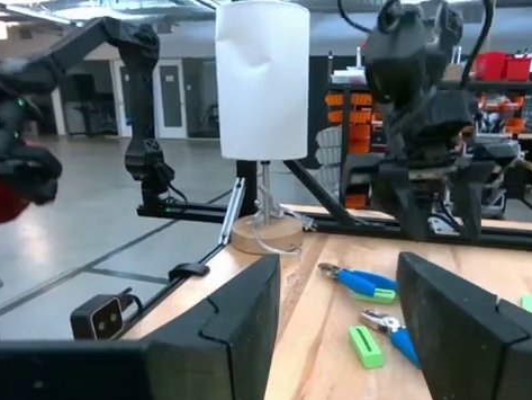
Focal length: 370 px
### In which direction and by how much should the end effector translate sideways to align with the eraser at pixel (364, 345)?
Right by 5.8 centimetres

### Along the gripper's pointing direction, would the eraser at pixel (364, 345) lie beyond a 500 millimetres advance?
No

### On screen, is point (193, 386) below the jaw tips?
Yes

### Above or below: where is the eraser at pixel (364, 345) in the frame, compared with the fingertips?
Below

